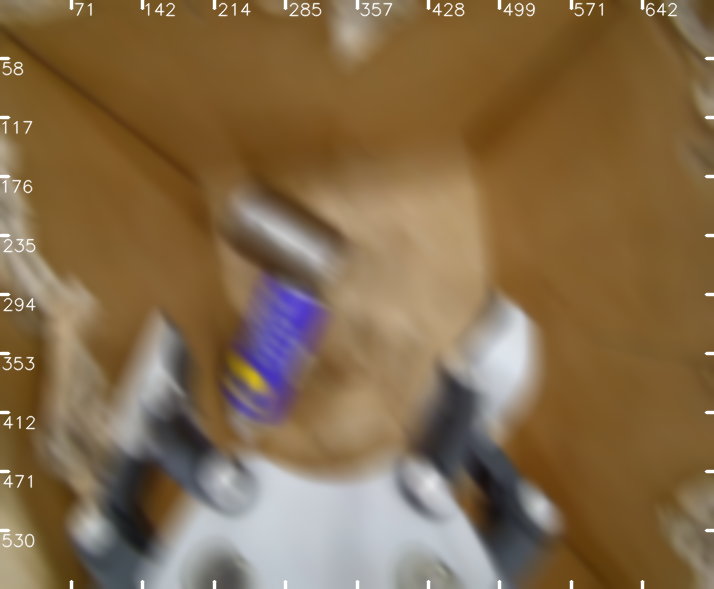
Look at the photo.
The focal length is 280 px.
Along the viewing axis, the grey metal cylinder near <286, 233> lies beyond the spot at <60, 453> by 9.5 cm.
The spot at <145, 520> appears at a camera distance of 6.3 cm.
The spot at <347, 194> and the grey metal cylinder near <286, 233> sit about 7.6 cm from each other.
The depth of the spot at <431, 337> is 23.0 cm.
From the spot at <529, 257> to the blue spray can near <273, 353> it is 17.5 cm.
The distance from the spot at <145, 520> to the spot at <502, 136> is 24.5 cm.
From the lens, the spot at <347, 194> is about 22.0 cm away.
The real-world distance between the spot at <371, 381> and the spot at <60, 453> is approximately 18.4 cm.
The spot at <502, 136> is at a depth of 18.3 cm.
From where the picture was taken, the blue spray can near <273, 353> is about 17.4 cm away.
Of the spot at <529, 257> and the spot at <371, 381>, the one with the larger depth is the spot at <371, 381>.
